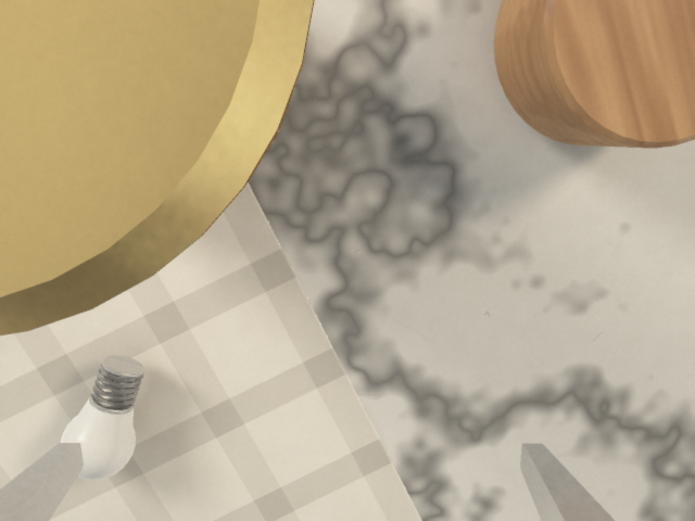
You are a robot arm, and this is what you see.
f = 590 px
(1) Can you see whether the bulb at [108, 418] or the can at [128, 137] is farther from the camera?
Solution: the bulb
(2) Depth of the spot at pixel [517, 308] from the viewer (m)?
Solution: 0.19 meters
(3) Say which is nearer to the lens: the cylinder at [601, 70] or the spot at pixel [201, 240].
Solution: the cylinder at [601, 70]
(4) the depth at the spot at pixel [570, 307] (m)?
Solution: 0.19 meters
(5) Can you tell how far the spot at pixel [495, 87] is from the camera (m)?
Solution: 0.17 meters
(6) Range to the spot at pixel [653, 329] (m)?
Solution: 0.19 meters
